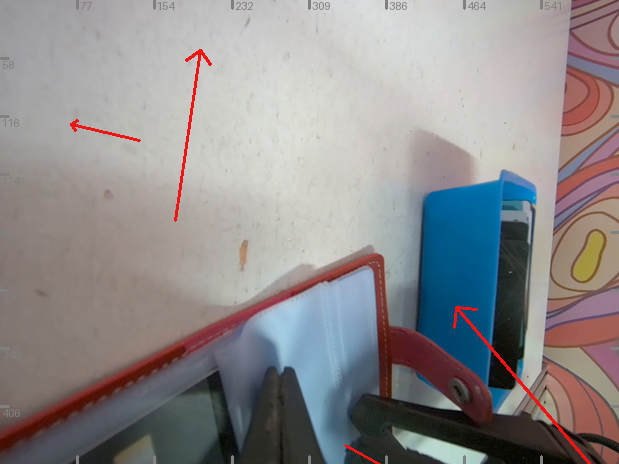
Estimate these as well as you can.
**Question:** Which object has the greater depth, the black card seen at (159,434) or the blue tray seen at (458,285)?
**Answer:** blue tray

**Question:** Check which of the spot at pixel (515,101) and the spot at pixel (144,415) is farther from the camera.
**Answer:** spot at pixel (515,101)

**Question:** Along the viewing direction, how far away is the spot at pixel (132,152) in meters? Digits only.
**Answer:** 0.07

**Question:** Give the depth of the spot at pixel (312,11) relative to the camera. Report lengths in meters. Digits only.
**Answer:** 0.11

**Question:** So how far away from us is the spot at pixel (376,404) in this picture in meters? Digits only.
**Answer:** 0.13

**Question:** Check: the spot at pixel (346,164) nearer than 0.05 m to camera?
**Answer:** no

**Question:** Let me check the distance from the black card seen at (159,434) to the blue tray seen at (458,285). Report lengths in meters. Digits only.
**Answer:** 0.16

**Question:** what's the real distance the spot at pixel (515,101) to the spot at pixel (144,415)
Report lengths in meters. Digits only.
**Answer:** 0.41

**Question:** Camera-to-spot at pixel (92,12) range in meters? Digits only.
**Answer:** 0.06

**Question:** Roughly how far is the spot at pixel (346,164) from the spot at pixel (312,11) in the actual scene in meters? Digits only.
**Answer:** 0.06

